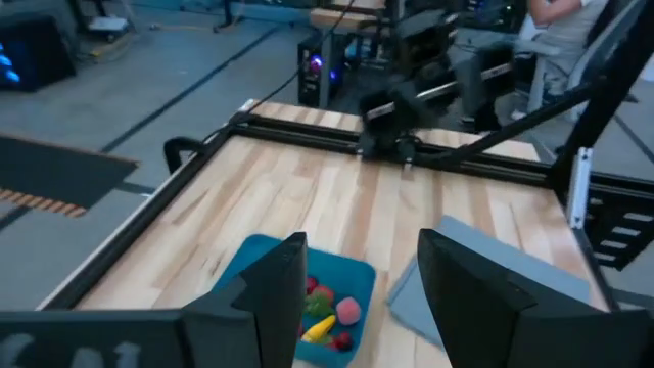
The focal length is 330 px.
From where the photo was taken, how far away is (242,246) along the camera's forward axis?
1.486 ft

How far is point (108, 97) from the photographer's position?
2.65m

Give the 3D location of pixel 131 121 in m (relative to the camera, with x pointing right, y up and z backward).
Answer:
(-1.452, 0.482, -2.392)

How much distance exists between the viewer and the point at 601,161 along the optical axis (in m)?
2.41

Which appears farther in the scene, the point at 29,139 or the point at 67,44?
the point at 67,44

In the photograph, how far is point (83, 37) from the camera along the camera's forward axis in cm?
345.9

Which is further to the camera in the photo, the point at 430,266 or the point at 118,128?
the point at 118,128

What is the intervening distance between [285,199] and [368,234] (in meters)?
0.17

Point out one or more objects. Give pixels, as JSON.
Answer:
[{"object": "tupperware", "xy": [258, 248]}]

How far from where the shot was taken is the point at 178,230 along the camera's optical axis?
551 millimetres

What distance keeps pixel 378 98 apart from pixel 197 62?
11.231 ft

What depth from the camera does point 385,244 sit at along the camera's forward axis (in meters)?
0.56

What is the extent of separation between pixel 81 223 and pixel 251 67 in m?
2.20

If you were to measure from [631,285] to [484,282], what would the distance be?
198.9cm

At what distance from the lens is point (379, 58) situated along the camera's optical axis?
9.739ft

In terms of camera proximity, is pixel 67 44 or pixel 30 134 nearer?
pixel 30 134

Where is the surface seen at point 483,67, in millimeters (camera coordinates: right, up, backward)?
(177, 138, -379)

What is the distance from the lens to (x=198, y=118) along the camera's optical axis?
97.62 inches
